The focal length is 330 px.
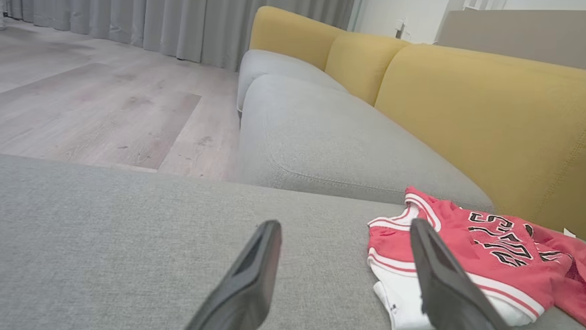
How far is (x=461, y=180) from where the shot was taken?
2.414 feet

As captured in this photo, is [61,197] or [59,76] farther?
[59,76]

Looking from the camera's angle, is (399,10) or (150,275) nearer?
(150,275)

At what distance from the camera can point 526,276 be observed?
25.5 cm

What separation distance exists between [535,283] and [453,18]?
1.778 m

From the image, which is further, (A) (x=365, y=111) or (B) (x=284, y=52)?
(B) (x=284, y=52)

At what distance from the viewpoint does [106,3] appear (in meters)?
3.266

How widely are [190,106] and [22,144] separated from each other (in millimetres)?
934

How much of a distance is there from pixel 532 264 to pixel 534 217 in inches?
19.41

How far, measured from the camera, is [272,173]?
606 mm

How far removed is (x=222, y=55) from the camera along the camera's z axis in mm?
3507

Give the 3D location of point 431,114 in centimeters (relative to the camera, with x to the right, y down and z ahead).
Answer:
(49.0, -17.9, 112.3)

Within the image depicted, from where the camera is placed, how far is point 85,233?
10.08 inches

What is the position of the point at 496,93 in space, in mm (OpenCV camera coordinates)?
(553, -199, 841)

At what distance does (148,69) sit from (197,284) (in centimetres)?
271.8

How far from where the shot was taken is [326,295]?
0.235m

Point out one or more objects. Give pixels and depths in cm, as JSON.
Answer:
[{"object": "jersey", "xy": [490, 257], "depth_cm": 30.5}]

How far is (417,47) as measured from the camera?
4.706 feet
